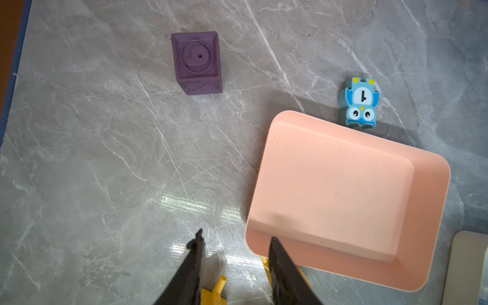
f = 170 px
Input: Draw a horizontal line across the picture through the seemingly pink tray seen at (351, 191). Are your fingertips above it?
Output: No.
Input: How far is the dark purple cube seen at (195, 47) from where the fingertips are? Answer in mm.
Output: My estimate: 209 mm.
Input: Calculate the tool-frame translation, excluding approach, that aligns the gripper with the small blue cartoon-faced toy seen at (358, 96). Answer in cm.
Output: The gripper should go 18.1 cm right and 3.9 cm up.
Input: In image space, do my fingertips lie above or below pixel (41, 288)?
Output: In the photo, the fingertips are above pixel (41, 288).
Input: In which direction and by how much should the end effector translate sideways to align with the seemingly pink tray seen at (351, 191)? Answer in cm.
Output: Around 18.1 cm right.
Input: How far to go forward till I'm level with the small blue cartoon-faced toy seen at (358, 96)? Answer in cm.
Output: Around 20.1 cm forward.
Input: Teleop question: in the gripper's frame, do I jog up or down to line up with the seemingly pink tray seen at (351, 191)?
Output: In the gripper's frame, pointing straight at the seemingly pink tray seen at (351, 191) requires the gripper to move down.
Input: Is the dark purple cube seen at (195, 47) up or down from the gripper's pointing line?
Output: To aim directly at the dark purple cube seen at (195, 47), the end effector must shift, in its own frame, up.
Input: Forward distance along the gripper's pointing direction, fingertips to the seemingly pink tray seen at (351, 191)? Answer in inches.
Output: About 6.1 in.
